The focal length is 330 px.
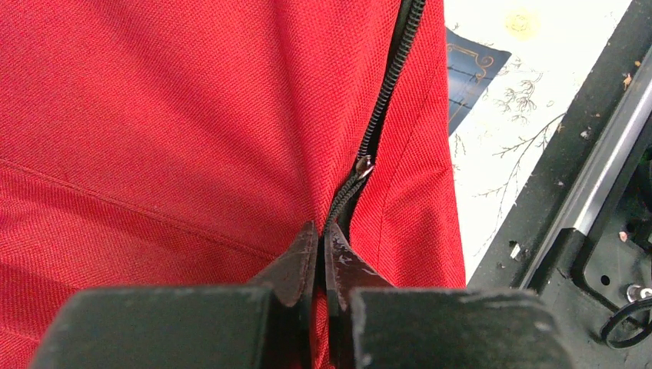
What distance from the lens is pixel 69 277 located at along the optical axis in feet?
0.49

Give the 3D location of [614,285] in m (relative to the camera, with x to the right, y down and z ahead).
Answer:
(0.181, 0.061, 0.206)

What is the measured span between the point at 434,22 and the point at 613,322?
0.21 meters

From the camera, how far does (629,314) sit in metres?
0.20

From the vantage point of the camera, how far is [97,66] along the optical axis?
149mm

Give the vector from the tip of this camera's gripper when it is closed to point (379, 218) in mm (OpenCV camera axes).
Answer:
(27, -4, 11)

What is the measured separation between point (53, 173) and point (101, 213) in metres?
0.03

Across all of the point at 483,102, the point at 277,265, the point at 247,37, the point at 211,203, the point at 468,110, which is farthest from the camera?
the point at 483,102

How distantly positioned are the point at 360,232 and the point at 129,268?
11.0 cm

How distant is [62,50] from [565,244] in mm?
304

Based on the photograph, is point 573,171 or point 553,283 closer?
point 553,283

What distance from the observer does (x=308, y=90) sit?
11.7 centimetres

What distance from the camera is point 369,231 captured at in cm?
15.8

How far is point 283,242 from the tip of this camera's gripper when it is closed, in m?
0.02

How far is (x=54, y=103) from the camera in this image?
15.2 cm

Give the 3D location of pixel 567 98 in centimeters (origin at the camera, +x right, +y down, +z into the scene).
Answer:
(17.6, -6.6, 24.0)

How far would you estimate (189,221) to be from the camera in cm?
16.0

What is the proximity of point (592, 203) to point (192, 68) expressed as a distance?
26.2 centimetres

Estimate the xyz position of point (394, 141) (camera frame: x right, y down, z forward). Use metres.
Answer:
(0.029, -0.020, 0.145)

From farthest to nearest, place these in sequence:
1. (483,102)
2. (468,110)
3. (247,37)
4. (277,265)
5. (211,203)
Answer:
(483,102), (468,110), (211,203), (247,37), (277,265)

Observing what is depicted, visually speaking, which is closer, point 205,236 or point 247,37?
point 247,37

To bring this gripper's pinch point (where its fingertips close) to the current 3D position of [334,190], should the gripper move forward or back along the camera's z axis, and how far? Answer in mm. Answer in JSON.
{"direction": "back", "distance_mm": 22}

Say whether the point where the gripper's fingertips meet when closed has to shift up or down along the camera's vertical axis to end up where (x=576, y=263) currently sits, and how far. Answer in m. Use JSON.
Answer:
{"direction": "down", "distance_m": 0.030}

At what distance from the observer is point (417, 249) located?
162 millimetres

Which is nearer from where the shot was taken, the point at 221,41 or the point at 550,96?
the point at 221,41

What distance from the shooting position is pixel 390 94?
127 mm

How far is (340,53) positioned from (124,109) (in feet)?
0.35
